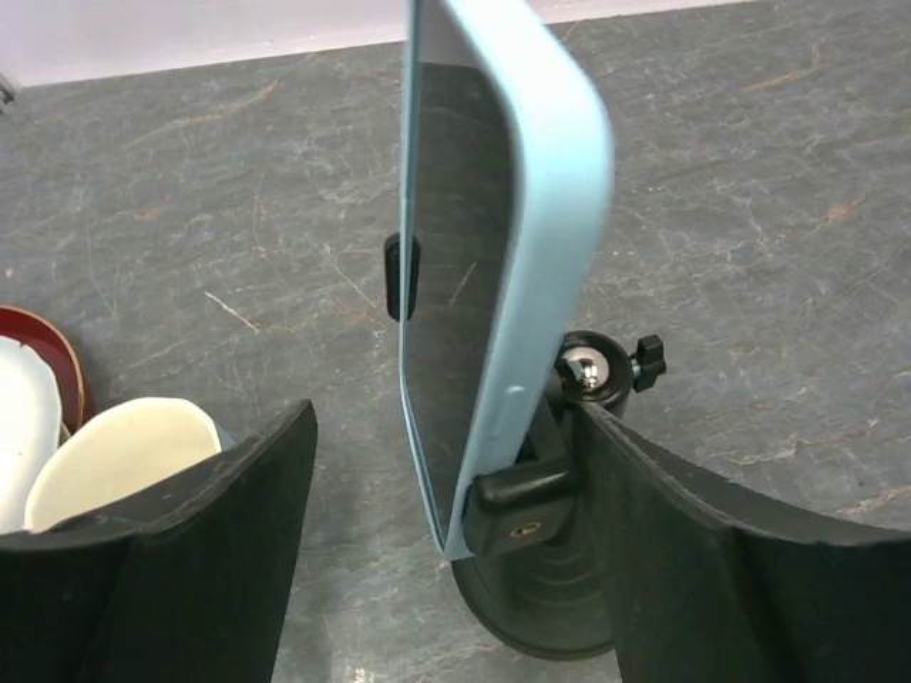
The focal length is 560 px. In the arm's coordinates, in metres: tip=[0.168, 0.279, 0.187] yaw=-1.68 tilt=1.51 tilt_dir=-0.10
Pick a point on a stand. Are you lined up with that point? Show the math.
Stand: pixel (530, 612)
Where the gripper would land if lowered straight down: (497, 575)
Gap right in the picture ~ 0.015 m
Gap up in the picture ~ -0.015 m
Picture right, in the arm's axes = (cos(yaw), sin(yaw)) = (cos(-1.68), sin(-1.68)) = (-0.109, -0.994)
Picture up, in the arm's axes = (-sin(yaw), cos(yaw)) = (0.994, -0.109)
Move = gap right * picture right + gap up * picture up = 0.015 * (-0.109, -0.994) + (-0.015) * (0.994, -0.109) = (-0.017, -0.013) m
New position = tip + move = (0.168, 0.279) + (-0.017, -0.013) = (0.151, 0.266) m
Distance to move = sqrt((-0.017)**2 + (-0.013)**2) = 0.021 m
Lined up (within 0.02 m)? 0.021 >= 0.02, so no
